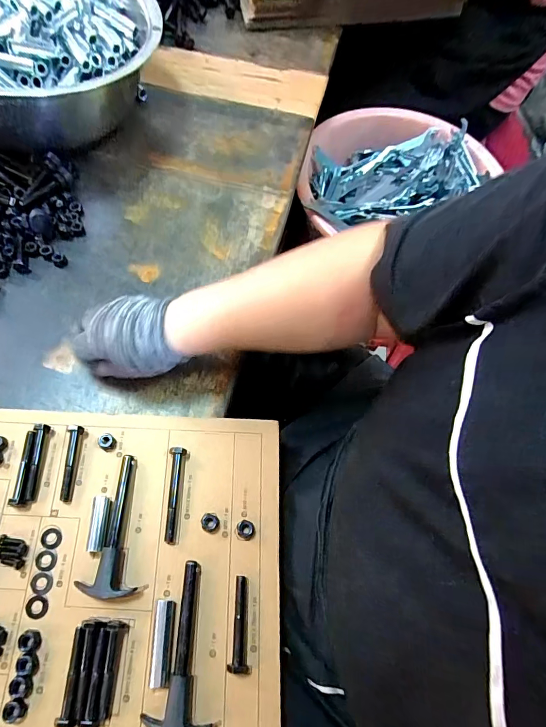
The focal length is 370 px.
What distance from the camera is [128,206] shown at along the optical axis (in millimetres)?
530

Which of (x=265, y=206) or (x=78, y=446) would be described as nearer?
(x=78, y=446)

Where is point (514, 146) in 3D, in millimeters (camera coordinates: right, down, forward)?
(826, -730, 1685)

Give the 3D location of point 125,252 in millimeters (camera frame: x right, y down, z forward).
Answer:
(-198, -132, 487)

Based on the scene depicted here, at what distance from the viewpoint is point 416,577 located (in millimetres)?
204

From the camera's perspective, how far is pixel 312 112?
0.684m

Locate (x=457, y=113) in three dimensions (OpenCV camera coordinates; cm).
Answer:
(36.3, -50.0, 98.3)

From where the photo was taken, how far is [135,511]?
1.062ft

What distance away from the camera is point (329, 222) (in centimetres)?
66.7

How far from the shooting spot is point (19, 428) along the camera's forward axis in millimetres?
347

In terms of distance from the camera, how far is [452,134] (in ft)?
2.722

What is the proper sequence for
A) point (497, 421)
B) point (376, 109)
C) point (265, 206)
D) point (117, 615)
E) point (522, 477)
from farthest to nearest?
point (376, 109)
point (265, 206)
point (117, 615)
point (497, 421)
point (522, 477)

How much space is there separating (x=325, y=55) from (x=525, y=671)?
90.5cm

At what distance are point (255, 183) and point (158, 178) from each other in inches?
5.40

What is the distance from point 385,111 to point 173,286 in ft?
1.980

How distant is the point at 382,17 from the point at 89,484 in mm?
938

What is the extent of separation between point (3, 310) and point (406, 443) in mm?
466

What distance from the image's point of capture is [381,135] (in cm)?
85.4

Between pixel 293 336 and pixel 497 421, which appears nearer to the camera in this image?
pixel 497 421

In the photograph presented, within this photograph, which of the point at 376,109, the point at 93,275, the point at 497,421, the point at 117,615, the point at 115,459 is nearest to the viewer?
the point at 497,421

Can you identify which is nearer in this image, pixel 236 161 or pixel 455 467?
pixel 455 467

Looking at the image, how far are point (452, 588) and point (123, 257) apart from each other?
47.8 cm

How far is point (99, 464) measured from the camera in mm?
341
